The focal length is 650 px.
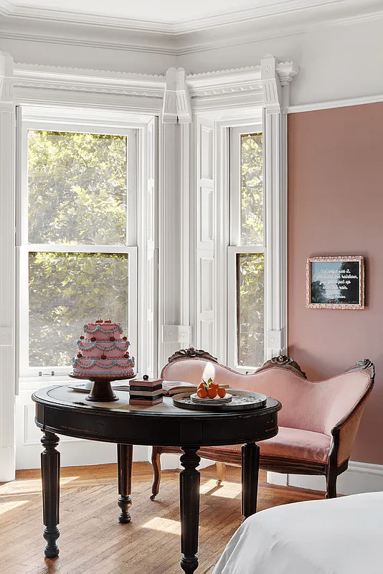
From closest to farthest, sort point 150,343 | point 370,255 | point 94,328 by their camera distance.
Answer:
point 94,328 → point 370,255 → point 150,343

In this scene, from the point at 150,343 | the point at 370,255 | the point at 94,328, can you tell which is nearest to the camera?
the point at 94,328

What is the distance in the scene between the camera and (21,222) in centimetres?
528

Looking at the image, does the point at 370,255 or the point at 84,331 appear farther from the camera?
the point at 370,255

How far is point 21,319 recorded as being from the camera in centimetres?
549

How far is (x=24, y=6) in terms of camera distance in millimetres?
4895

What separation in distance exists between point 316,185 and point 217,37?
1.50m

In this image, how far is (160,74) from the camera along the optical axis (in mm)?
5488

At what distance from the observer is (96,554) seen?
12.0 ft

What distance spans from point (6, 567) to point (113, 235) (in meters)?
3.03

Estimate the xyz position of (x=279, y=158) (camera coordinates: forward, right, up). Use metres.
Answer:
(5.05, 0.68, 0.99)

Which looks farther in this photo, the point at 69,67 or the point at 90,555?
the point at 69,67

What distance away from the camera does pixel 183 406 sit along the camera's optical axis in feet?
11.0

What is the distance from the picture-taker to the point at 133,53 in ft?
17.8

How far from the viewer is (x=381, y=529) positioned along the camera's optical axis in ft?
7.00

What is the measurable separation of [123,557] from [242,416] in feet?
3.75

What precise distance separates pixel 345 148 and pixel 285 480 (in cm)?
256

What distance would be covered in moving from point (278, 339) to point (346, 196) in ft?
3.93

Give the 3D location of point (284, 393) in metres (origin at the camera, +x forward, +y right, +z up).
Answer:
(4.75, 0.68, -0.78)

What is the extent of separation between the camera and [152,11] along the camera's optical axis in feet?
16.4

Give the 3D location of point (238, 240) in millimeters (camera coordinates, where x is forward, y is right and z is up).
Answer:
(5641, 407, 400)

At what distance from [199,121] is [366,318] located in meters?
2.15
